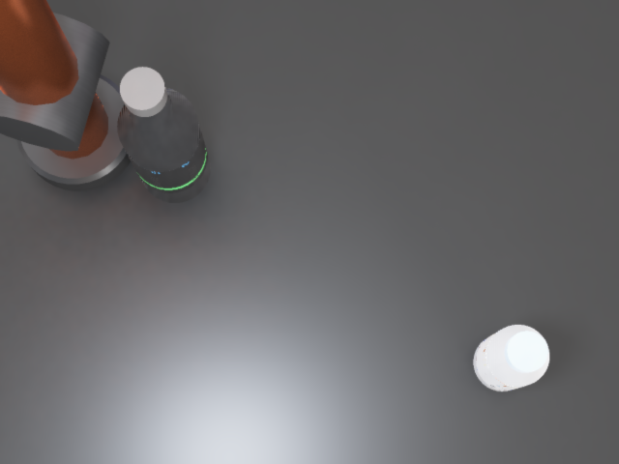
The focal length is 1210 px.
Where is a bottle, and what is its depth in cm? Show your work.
Location: (162, 137)
Opposite edges: (125, 152), (196, 116)
Apparent span = sqrt((196 - 125)^2 + (152 - 116)^2) = 80 px
Physical span: about 5.8 cm
Depth = focal length * physical span / apparent span = 1210 * 5.8 / 80 = 87.7 cm
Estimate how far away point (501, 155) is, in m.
1.042
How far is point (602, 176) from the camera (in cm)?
104.0
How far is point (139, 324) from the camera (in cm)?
101.2
